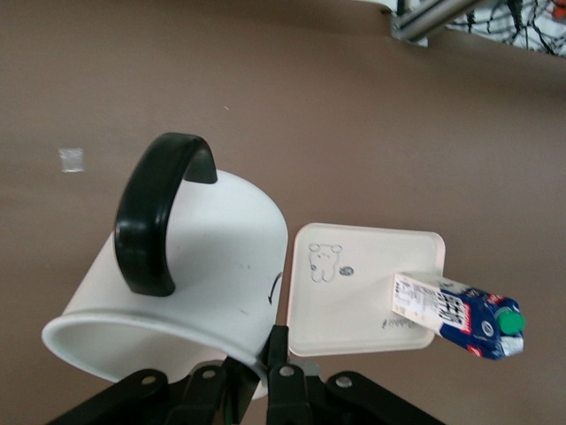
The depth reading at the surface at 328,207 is 0.57 meters.
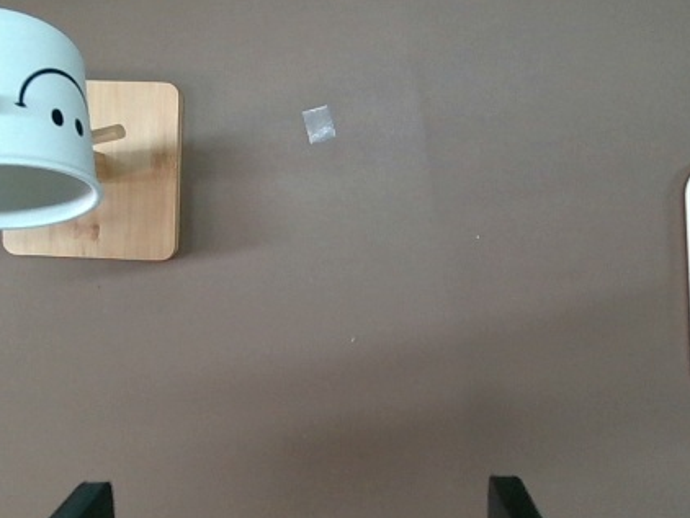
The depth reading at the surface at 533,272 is 0.57 meters.
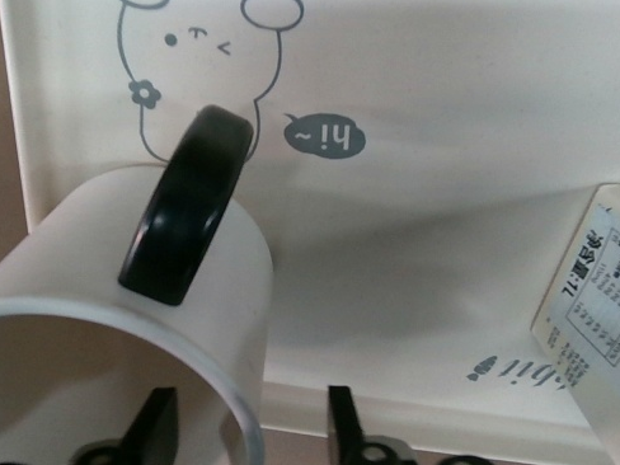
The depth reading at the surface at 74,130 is 0.17 meters.
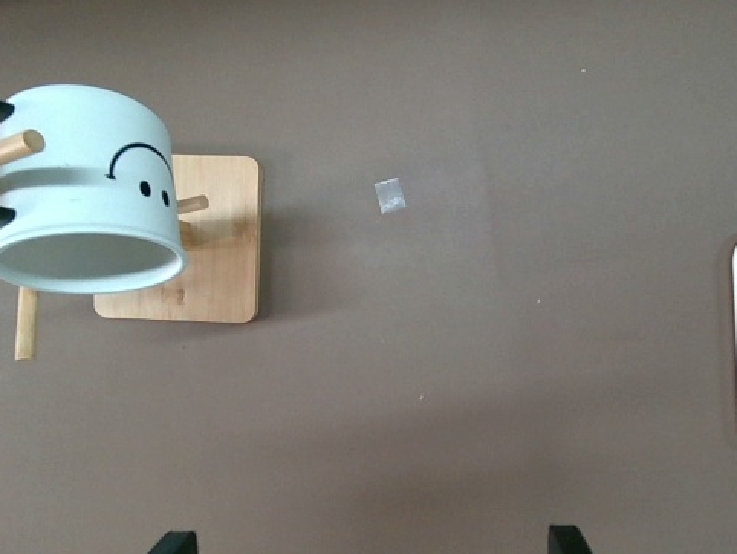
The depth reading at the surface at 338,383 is 0.58 meters.
